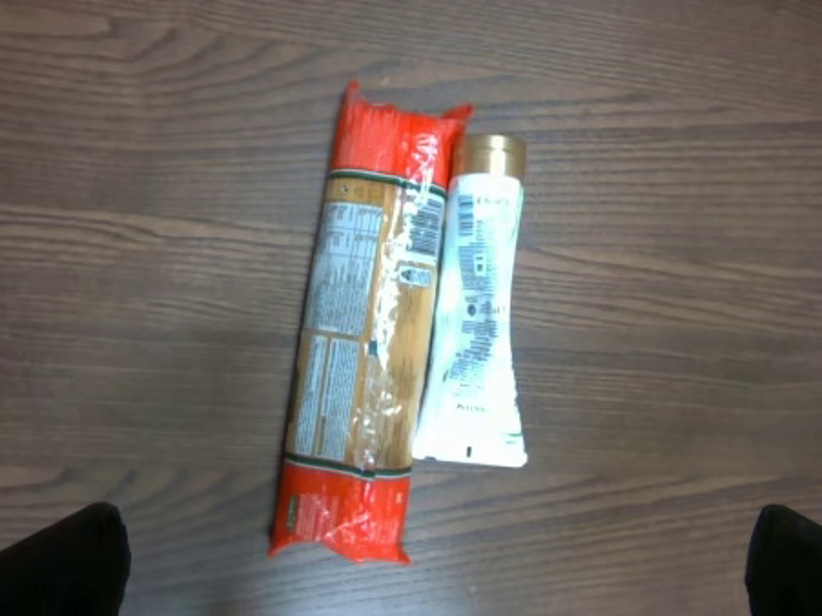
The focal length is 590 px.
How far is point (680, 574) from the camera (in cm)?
44.5
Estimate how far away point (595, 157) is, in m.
0.43
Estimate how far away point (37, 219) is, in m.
0.36
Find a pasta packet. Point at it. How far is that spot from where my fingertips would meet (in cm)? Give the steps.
Where the fingertips would meet: pixel (422, 539), depth: about 9.5 cm
Pasta packet: pixel (343, 500), depth: about 36.0 cm
Ahead = object depth - fingertip depth = 36.0 - 9.5 = 26.5 cm
Right of the fingertips: about -5.0 cm
Down from the fingertips: about 7.0 cm
Straight-line distance = sqrt(ahead^2 + right^2 + down^2) = sqrt(26.5^2 + (-5.0)^2 + 7.0^2) = 27.9 cm
